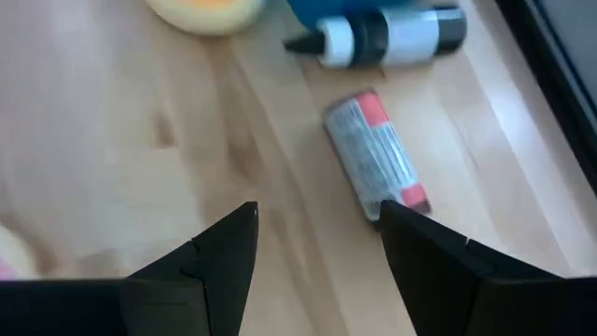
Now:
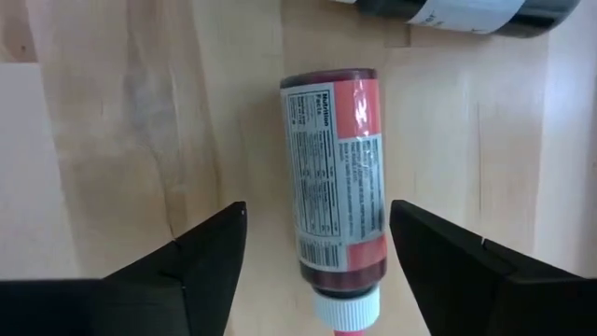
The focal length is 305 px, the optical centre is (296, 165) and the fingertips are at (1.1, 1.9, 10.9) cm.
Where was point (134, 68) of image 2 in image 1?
[231, 135]
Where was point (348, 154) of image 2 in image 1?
[380, 135]
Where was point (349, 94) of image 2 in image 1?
[368, 101]
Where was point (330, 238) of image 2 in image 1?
[388, 189]
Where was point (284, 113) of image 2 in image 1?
[332, 129]
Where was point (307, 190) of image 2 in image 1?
[362, 165]
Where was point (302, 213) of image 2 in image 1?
[363, 183]
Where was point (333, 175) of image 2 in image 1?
[375, 149]
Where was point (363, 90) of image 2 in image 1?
[374, 98]
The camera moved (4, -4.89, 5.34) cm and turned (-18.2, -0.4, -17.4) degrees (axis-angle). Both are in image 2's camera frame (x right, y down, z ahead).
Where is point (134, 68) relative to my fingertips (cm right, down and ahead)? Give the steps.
Match in image 1: (231, 135)
Lens distortion: small
With the camera's turn undone = (231, 135) rotated by (18.2, 0.4, 17.4) degrees = (256, 12)
Disparity in x = 256 - 134 = 122 px
Pixels from centre = 256 - 296 = -40 px
Depth = (focal length * move right - pixels from centre * move ahead) / disparity = (305 * 4 - (-40) * 5.34) / 122 = (1220 - (-213.6)) / 122 = 1433.6 / 122 = 11.8 cm
Right of the camera = (x - centre x) * depth / focal length = (134 - 296) * 11.8 / 305 = -6.3 cm
Down from the camera = (y - centre y) * depth / focal length = (68 - 165) * 11.8 / 305 = -3.8 cm
From the fingertips = (right, down, depth) - fingertips = (-6.3, -3.8, 11.8) - (1.1, 1.9, 10.9) = (-7.4, -5.7, 0.9) cm
If I closed now, would that point be between the fingertips? no
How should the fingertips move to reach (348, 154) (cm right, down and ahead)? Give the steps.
Match in image 1: (380, 135)
Lens distortion: small
With the camera's turn undone = (380, 135) rotated by (18.2, 0.4, 17.4) degrees = (409, 62)
Disparity in y = 62 - 154 = -92 px
Pixels from centre = 62 - 165 = -103 px
Depth = (focal length * move down - pixels from centre * move ahead) / disparity = (305 * (-4.89) - (-103) * 5.34) / (-92) = (-1491.45 - (-550.02)) / (-92) = -941.43 / (-92) = 10.2 cm
Right of the camera = (x - centre x) * depth / focal length = (348 - 296) * 10.2 / 305 = 1.7 cm
Down from the camera = (y - centre y) * depth / focal length = (154 - 165) * 10.2 / 305 = -0.4 cm
From the fingertips = (right, down, depth) - fingertips = (1.7, -0.4, 10.2) - (1.1, 1.9, 10.9) = (0.6, -2.3, -0.7) cm
If I closed now, would that point be between the fingertips? no
